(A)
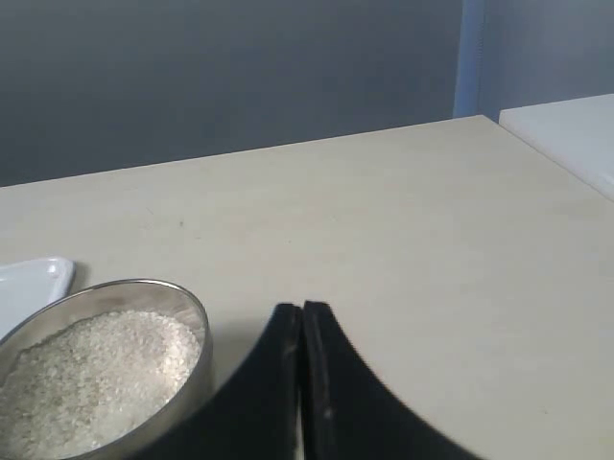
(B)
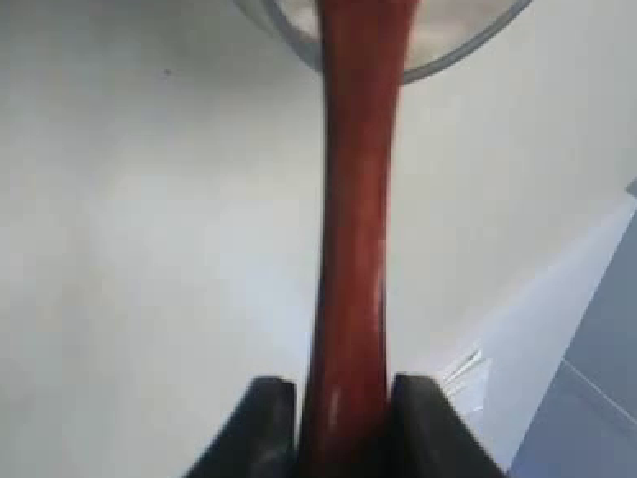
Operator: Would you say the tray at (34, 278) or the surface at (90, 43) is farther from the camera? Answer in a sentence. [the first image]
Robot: In terms of distance to the camera, between the tray at (34, 278) and the surface at (90, 43) the larger belongs to the surface at (90, 43).
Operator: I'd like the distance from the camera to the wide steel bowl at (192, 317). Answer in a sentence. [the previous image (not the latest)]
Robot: The range from the camera to the wide steel bowl at (192, 317) is 30.8 cm.
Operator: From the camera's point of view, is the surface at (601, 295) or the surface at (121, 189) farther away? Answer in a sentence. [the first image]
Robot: Between the surface at (121, 189) and the surface at (601, 295), the one lying at greater depth is the surface at (121, 189).
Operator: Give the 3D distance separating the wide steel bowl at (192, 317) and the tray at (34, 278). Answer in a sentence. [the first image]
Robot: The estimated distance from the tray at (34, 278) to the wide steel bowl at (192, 317) is 23.8 cm.
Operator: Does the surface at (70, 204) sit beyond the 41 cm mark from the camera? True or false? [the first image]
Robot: true
